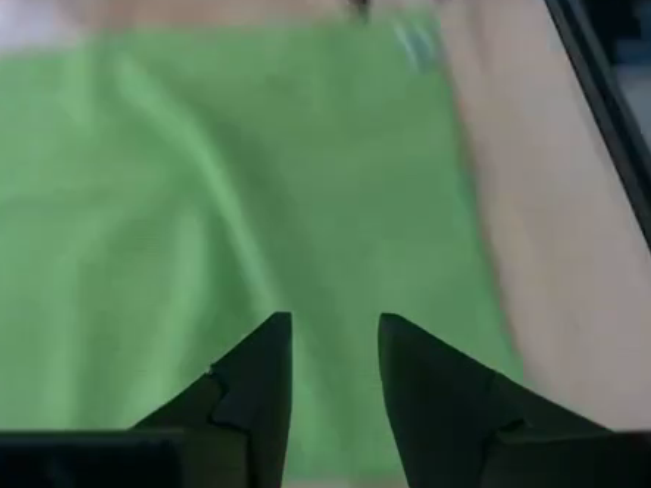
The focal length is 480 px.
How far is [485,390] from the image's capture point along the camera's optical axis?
0.070 meters

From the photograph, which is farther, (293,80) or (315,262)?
(293,80)

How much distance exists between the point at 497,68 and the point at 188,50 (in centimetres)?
21.2

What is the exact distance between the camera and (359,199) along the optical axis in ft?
0.858

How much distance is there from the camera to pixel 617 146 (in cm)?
27.0

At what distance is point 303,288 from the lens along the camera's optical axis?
0.769 ft

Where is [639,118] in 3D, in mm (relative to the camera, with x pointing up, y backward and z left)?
(71, -282, -178)

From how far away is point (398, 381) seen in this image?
0.090 m

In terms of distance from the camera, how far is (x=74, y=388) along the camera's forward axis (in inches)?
8.39

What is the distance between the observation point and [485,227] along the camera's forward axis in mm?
247

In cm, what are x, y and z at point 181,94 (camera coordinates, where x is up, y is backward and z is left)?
(10.0, -31.5, 9.7)

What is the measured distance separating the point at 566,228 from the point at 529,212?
0.061ft

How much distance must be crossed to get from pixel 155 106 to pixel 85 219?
0.093 meters

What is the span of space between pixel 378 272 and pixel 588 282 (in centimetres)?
9.7

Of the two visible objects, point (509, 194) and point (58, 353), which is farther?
point (509, 194)

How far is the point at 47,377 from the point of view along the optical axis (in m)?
0.217

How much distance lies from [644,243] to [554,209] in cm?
4.2

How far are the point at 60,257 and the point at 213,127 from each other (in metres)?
0.120

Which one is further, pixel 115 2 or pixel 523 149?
pixel 115 2

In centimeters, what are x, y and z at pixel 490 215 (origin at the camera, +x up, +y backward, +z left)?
(1.5, -25.1, -8.4)

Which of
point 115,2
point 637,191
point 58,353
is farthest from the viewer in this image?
point 115,2

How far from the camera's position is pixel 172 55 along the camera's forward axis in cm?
33.7

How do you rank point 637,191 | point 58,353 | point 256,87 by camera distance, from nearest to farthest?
point 58,353, point 637,191, point 256,87
